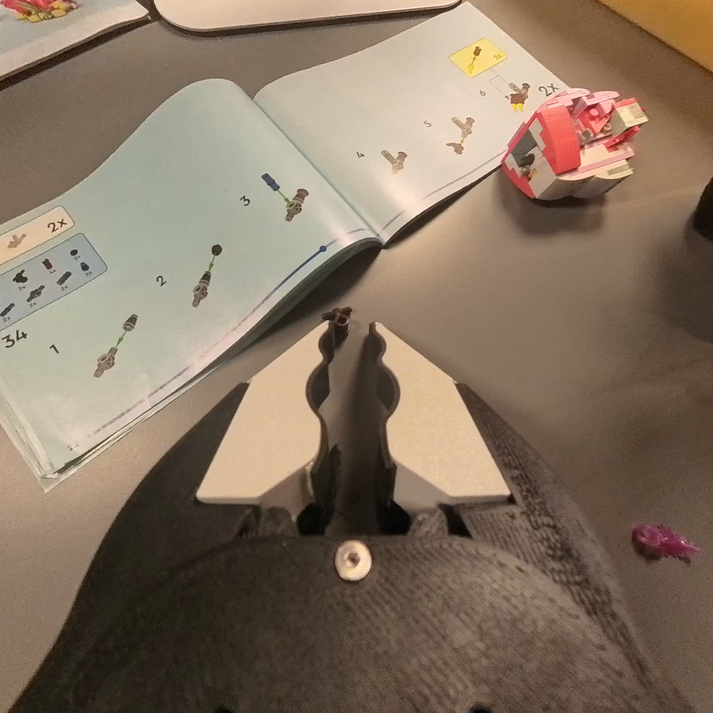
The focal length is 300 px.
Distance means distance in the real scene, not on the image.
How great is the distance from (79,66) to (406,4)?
223 mm

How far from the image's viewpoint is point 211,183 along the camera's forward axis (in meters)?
0.148

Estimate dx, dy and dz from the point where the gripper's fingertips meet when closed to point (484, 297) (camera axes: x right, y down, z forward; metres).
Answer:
(0.071, -0.018, 0.015)

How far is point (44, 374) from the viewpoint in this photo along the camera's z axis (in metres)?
0.135

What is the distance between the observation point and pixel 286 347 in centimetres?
15.0

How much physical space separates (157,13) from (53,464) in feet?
0.932

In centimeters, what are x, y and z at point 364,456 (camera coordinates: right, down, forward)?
(0.4, 4.7, 14.0)

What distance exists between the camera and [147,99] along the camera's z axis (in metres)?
0.180

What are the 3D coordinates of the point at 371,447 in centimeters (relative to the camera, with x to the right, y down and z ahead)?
(0.7, 4.3, 14.1)

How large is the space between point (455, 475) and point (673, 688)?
0.552 feet

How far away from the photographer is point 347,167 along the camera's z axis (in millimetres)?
176

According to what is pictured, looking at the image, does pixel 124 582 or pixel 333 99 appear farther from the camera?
pixel 333 99

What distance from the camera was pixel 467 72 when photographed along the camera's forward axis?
211 millimetres

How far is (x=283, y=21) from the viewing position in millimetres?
203

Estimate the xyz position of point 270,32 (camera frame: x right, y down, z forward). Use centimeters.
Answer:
(-5.9, -22.2, 20.5)

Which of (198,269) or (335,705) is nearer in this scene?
(335,705)

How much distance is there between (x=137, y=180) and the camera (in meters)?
0.155

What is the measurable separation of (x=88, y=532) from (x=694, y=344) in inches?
12.45

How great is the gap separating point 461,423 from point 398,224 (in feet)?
0.410

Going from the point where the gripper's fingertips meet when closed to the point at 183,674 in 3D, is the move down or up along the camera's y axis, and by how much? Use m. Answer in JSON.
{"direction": "down", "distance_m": 0.057}

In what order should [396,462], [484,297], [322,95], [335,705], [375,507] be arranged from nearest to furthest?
[335,705] < [396,462] < [375,507] < [484,297] < [322,95]

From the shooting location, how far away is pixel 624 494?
0.146 metres

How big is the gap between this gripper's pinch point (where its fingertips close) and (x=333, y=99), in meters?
0.152

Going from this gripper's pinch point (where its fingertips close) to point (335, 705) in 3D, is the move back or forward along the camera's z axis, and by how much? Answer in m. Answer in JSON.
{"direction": "back", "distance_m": 0.115}

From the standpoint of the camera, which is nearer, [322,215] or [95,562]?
[95,562]

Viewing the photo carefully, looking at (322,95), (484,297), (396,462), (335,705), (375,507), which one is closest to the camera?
(335,705)

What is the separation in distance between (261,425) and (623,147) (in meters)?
0.247
